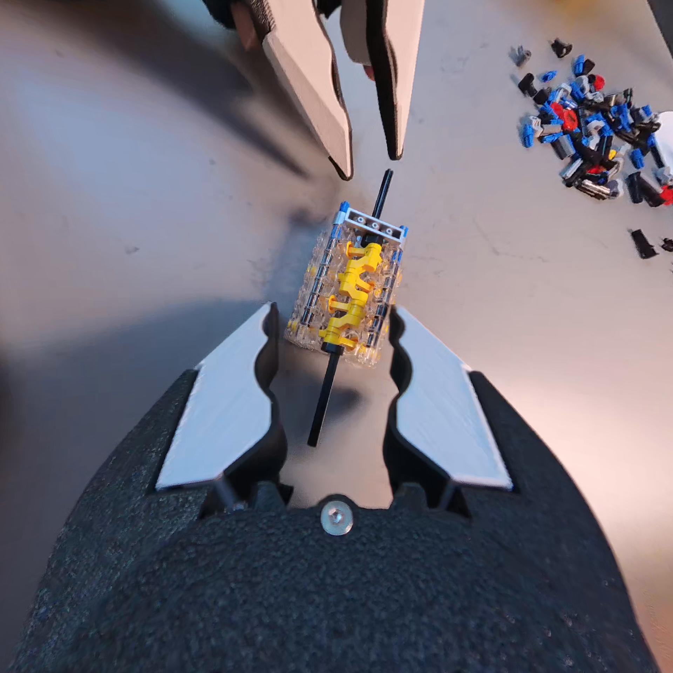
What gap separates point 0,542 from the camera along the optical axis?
0.117m

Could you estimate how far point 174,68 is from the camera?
168mm

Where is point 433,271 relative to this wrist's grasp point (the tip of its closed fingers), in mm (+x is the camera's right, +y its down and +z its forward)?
(63, -28, 29)

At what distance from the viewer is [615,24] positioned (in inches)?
10.44

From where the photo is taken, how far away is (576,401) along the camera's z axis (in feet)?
0.610

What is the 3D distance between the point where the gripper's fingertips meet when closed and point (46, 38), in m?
0.218

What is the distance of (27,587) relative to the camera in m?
0.116

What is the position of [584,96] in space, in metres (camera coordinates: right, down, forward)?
(0.203, -0.197, 0.232)

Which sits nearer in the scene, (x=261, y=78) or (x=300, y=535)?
(x=300, y=535)

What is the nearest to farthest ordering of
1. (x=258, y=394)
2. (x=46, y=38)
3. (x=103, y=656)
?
(x=103, y=656), (x=258, y=394), (x=46, y=38)

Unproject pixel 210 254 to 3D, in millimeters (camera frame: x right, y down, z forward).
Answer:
(-69, -45, 155)

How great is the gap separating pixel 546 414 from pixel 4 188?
0.325 metres

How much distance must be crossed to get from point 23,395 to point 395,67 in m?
0.226

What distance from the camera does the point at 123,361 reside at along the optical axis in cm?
13.8

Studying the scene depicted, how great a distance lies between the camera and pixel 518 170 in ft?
0.691

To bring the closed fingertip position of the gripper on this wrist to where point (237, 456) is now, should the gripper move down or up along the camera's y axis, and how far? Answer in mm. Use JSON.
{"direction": "down", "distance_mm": 43}

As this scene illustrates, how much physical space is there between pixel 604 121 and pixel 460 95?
128 millimetres

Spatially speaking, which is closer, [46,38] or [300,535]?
[300,535]

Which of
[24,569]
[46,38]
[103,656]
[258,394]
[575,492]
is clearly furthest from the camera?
[46,38]

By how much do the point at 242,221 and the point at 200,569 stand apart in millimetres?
159

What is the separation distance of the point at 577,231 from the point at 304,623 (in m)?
0.279

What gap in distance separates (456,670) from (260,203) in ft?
0.613

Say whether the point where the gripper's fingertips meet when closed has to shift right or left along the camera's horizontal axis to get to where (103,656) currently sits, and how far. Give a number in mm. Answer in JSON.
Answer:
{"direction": "left", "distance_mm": 31}

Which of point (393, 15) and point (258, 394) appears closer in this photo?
point (258, 394)

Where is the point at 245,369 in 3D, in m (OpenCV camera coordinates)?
(-0.030, 0.011, 0.092)

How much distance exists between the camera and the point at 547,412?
0.180 metres

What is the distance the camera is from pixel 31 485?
122 millimetres
